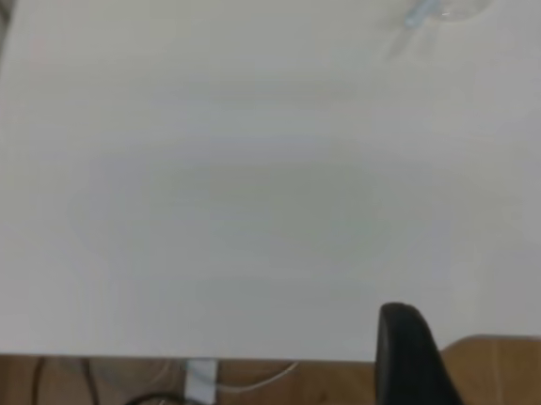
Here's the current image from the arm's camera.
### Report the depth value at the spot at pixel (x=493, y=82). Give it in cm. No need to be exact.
56 centimetres from the camera.

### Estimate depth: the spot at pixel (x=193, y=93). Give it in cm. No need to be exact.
Its depth is about 56 centimetres.

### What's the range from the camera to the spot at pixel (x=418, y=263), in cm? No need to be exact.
I'd say 50 centimetres.

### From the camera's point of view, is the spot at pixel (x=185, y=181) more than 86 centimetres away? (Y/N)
N

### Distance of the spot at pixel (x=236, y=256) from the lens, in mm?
Around 504 millimetres.

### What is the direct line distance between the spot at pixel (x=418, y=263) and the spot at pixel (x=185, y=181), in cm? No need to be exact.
About 22 centimetres, straight-line.

